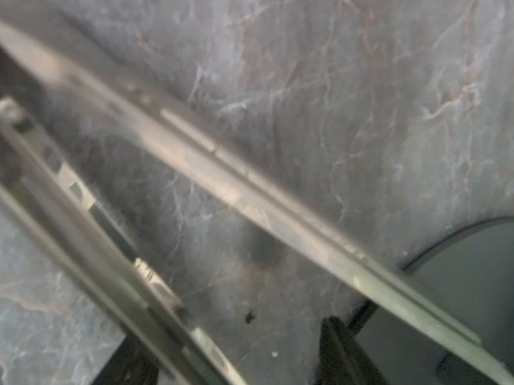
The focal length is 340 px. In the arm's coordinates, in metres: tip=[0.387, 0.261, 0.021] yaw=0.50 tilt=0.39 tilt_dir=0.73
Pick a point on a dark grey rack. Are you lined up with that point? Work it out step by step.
Dark grey rack: at (486, 276)
Where the gripper would land: (227, 307)
Offset right in the image: about 0.108 m
Offset up in the image: about -0.015 m (as if seen from straight overhead; perspective puts the point's pixel above the landing spot)
Image right, in the arm's axes = (cos(yaw), sin(yaw)) = (cos(0.50), sin(0.50)) = (0.878, 0.479)
Image up, in the arm's axes = (-sin(yaw), cos(yaw)) = (-0.479, 0.878)
Move = offset right * image right + offset up * image up = 0.108 * (0.878, 0.479) + (-0.015) * (-0.479, 0.878) = (0.102, 0.039) m
New position = tip + move = (0.387, 0.261) + (0.102, 0.039) = (0.489, 0.300) m
Distance to move = sqrt(0.102^2 + 0.039^2) = 0.109 m
Lined up (within 0.02 m)? 0.109 >= 0.02, so no
